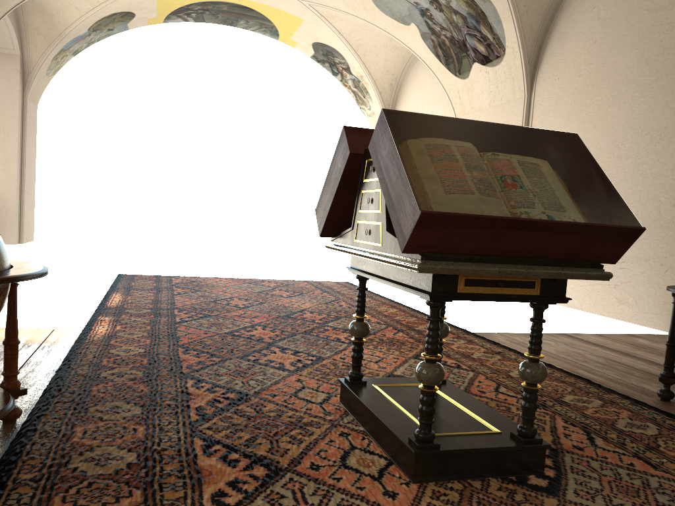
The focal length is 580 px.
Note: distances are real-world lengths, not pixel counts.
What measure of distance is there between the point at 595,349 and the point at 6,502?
6.42 metres

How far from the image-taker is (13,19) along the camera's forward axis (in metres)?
15.2

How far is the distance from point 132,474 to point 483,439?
1.87 metres

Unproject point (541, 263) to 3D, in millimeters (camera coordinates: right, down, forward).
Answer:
(1040, -4, 2980)

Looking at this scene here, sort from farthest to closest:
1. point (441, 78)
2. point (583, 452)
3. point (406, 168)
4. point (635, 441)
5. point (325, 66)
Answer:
point (325, 66) → point (441, 78) → point (635, 441) → point (583, 452) → point (406, 168)

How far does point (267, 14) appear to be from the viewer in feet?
58.7

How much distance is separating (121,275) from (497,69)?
904 centimetres

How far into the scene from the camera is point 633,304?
9418 mm

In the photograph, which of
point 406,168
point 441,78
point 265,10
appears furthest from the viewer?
point 265,10

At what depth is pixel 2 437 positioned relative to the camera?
3323 mm

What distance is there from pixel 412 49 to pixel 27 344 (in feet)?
42.1

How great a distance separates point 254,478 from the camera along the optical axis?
2.97 m

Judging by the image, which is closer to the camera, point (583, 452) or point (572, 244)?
point (572, 244)

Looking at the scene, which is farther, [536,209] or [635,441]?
[635,441]

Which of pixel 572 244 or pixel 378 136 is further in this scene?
pixel 378 136

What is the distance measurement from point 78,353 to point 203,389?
1498 millimetres

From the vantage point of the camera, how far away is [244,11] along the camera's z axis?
58.8 ft

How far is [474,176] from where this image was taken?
2.90 meters

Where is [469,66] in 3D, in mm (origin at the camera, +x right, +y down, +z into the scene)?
(3120, -4672, 13798)

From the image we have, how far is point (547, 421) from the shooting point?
13.7ft

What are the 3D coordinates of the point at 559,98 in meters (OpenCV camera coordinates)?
(4.33, -3.25, 11.42)

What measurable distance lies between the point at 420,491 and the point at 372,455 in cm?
46

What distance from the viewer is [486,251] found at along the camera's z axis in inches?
113
